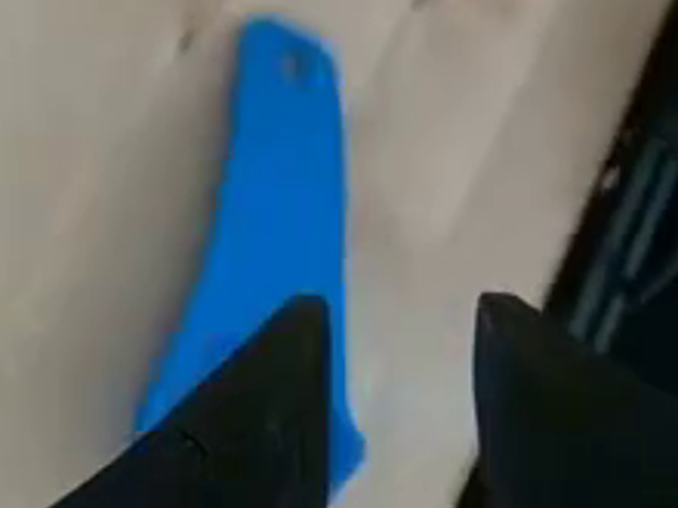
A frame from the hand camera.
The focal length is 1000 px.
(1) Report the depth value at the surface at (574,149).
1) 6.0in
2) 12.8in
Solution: 2) 12.8in
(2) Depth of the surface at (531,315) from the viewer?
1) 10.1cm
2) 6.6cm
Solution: 1) 10.1cm
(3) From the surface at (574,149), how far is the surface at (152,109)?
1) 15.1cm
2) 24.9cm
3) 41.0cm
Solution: 1) 15.1cm
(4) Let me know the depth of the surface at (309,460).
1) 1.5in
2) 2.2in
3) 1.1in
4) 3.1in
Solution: 4) 3.1in
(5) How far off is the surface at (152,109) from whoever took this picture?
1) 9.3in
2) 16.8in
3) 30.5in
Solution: 1) 9.3in
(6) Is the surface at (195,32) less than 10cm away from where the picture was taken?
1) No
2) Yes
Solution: 1) No
